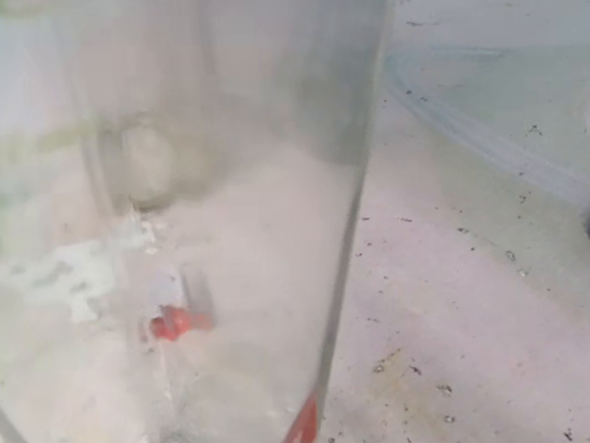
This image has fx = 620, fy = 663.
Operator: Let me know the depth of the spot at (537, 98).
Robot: 0.348 meters.
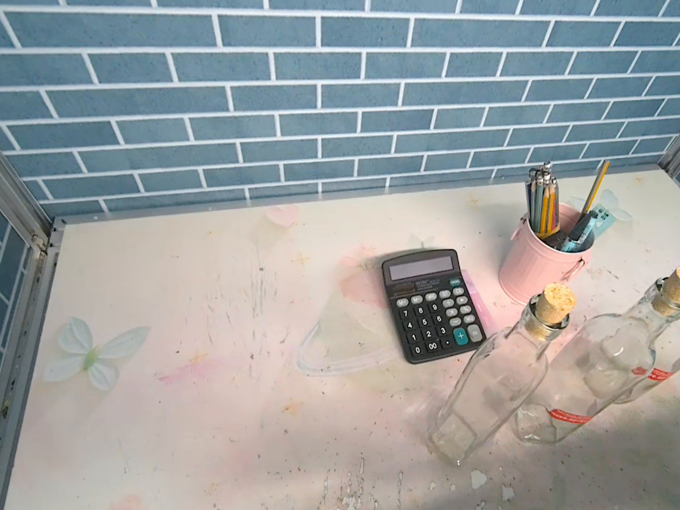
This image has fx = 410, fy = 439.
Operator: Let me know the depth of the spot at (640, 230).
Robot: 0.700 meters.
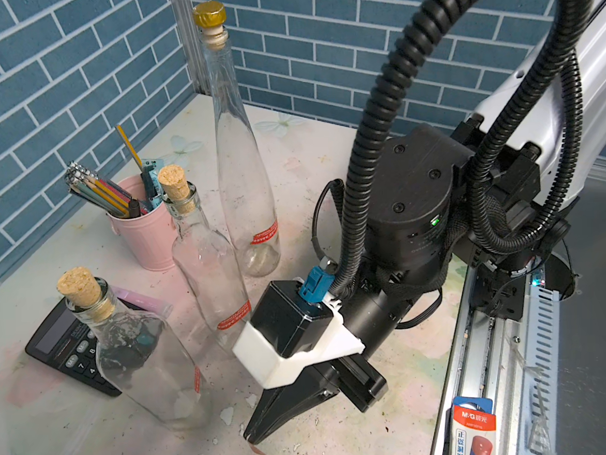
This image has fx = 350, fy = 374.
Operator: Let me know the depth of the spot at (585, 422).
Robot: 0.398 meters.
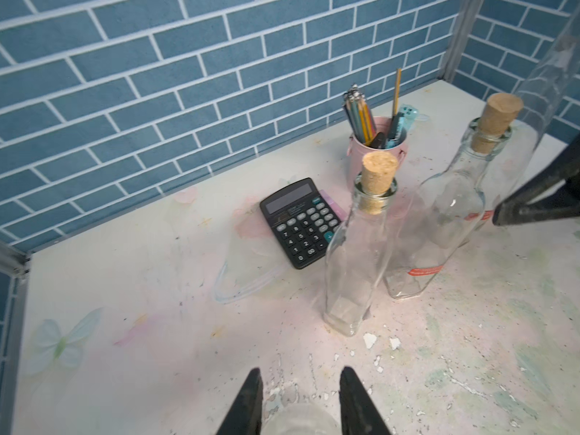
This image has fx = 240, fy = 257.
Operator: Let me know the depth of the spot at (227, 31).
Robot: 0.450 meters.
